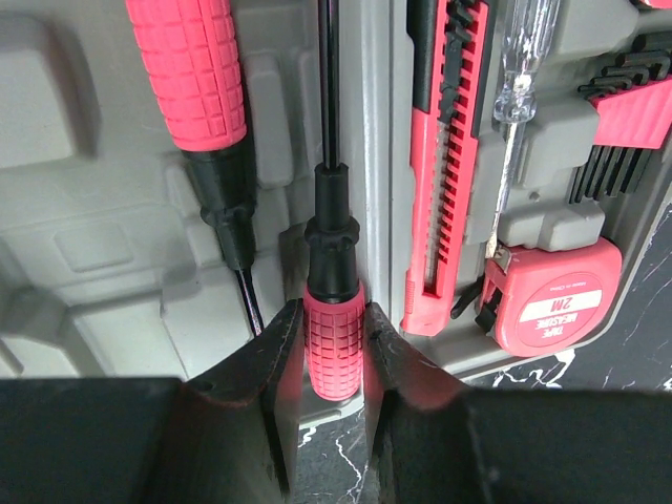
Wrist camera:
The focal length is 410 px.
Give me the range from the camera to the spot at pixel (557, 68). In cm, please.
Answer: Approximately 13.1 centimeters.
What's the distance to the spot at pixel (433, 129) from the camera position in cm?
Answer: Approximately 12.1 centimeters.
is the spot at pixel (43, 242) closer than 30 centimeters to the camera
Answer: Yes.
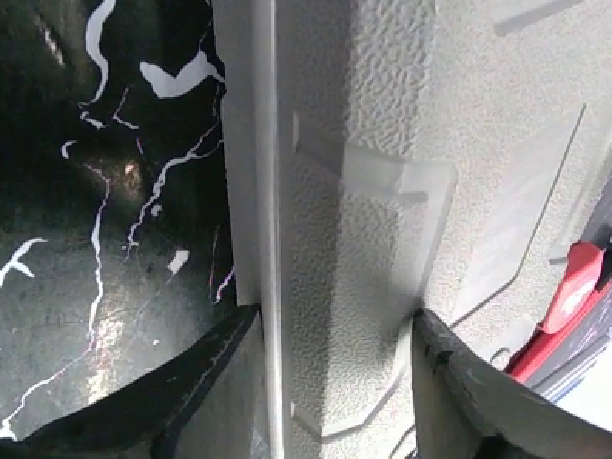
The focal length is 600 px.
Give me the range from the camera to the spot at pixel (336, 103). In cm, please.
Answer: Approximately 9.2 centimeters.
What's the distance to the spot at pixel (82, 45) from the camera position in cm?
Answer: Approximately 10.4 centimeters.
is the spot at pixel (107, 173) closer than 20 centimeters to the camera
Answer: Yes.
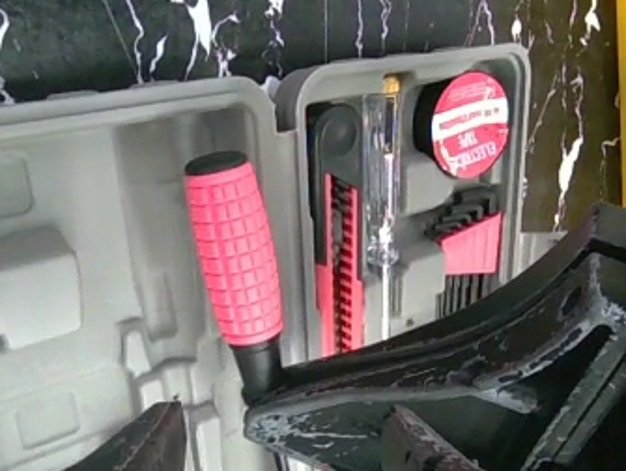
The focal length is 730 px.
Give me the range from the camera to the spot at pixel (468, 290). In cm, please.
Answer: Approximately 33.9 centimeters.
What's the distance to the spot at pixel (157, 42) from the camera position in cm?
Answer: Approximately 23.8 centimeters.
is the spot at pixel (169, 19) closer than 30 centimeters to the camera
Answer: Yes.
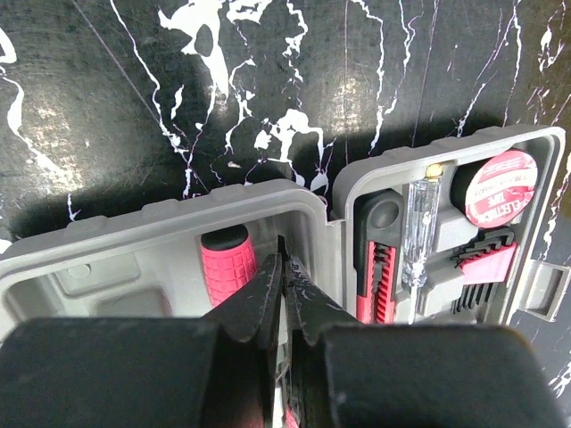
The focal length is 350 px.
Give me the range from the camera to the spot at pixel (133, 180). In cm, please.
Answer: Approximately 13.2 centimeters.
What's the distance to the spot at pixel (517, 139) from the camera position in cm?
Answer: Approximately 15.8 centimeters.
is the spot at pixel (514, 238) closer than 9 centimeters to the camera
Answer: No.
